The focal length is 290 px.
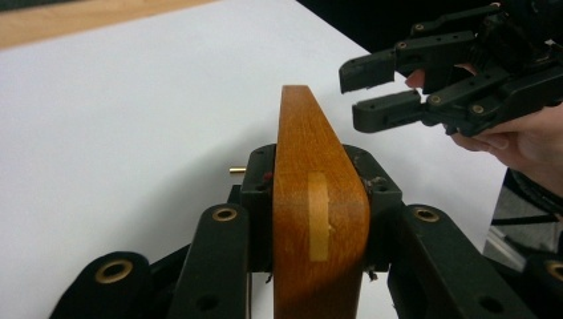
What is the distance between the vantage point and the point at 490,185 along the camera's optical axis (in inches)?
15.20

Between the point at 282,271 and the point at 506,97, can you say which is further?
the point at 506,97

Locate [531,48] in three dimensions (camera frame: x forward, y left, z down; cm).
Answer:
(16.8, -14.7, -6.5)

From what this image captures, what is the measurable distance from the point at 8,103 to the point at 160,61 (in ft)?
0.48

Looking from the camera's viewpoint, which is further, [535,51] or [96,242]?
[96,242]

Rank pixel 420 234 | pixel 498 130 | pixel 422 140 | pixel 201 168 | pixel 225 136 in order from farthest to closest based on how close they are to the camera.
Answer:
pixel 422 140 > pixel 225 136 > pixel 201 168 > pixel 498 130 > pixel 420 234

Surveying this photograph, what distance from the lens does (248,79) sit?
0.37 metres

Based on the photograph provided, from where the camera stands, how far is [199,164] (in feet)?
0.91

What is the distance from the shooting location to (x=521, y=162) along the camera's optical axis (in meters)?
0.24

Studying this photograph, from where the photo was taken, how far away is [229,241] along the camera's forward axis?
64 millimetres

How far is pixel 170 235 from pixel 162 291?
7.08 inches

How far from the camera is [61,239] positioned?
0.21 meters

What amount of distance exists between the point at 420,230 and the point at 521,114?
15.2 centimetres

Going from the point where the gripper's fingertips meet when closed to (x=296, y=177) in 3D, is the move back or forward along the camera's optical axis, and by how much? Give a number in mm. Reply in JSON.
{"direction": "back", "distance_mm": 37}

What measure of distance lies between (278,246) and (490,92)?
6.59 inches

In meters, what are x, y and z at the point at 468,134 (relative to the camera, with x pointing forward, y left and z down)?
(0.170, -0.111, -0.015)

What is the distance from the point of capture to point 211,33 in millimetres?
402

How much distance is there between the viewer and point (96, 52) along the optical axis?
32.0cm

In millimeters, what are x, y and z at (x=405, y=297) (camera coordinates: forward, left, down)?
(71, -31, 34)

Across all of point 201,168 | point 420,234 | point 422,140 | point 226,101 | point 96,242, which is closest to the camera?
point 420,234

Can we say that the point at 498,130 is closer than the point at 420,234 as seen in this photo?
No

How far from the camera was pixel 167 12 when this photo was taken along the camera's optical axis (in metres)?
0.40

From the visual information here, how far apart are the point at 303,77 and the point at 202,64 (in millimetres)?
137

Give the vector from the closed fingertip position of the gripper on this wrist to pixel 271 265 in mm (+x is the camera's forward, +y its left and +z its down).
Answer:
(-31, 12, 23)

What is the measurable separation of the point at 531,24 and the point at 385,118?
3.86 inches

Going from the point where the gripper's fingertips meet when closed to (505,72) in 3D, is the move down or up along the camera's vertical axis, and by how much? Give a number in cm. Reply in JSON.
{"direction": "up", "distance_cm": 5.8}

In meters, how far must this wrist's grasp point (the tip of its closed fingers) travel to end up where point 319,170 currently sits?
0.03
